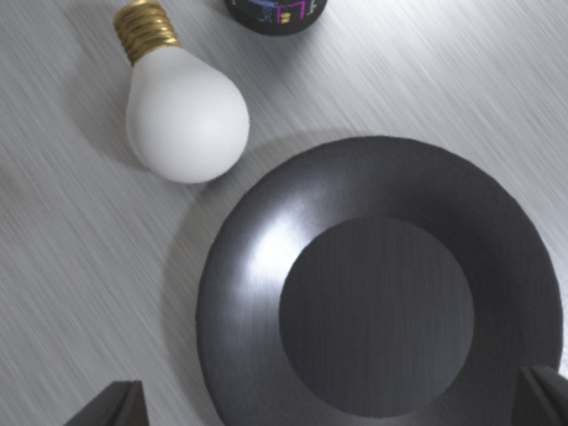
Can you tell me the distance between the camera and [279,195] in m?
0.255

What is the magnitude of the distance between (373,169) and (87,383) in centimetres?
17.3

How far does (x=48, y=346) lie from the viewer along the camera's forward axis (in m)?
0.257

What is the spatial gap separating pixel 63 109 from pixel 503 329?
0.249m

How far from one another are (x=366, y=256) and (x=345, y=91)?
89 millimetres

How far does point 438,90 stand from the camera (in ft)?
0.929

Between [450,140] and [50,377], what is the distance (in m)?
0.234

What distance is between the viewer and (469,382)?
254 millimetres

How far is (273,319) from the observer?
25.7 centimetres

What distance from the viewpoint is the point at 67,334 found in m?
0.258

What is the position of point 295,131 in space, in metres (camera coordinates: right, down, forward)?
(0.006, -0.043, 0.277)

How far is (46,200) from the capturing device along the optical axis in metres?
0.267

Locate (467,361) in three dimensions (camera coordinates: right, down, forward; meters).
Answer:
(0.092, 0.074, 0.257)

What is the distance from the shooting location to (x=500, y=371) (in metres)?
0.251
